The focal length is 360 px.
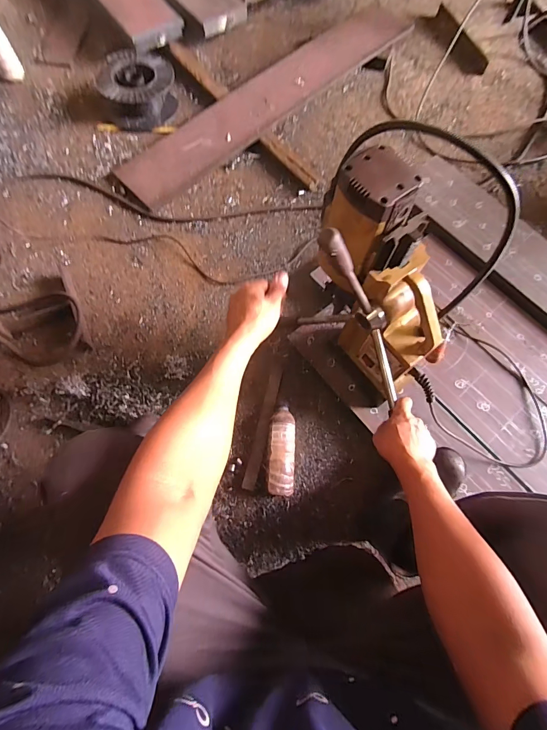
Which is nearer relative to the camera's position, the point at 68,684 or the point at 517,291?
the point at 68,684

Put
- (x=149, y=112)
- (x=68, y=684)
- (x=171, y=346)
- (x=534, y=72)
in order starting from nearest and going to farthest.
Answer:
1. (x=68, y=684)
2. (x=171, y=346)
3. (x=149, y=112)
4. (x=534, y=72)

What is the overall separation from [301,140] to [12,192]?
100.9cm

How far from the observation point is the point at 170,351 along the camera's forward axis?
3.333 feet

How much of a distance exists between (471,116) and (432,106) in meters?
0.153

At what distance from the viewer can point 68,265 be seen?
3.639 feet

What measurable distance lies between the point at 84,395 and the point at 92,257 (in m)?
0.472

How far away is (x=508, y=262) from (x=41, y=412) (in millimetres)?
1349

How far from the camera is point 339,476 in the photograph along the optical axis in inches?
35.83

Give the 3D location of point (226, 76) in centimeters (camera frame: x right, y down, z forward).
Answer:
(-18.8, -116.3, 146.7)

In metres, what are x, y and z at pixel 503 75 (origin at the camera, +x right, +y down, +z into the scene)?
(0.943, -1.185, 1.490)

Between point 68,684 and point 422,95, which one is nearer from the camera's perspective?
point 68,684

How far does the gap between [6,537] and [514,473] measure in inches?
47.98

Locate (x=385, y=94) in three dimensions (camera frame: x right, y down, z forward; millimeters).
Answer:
(437, -1057, 1422)

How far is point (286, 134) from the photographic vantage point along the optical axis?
1.327 m

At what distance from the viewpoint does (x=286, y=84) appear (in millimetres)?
1344

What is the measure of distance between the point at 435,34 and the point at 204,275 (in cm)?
147.1

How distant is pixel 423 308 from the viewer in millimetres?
606

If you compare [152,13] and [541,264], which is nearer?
[541,264]

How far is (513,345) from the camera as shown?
987mm

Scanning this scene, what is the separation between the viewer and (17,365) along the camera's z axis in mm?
978

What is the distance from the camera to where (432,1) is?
170.2 cm

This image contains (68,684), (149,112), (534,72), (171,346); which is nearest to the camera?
(68,684)
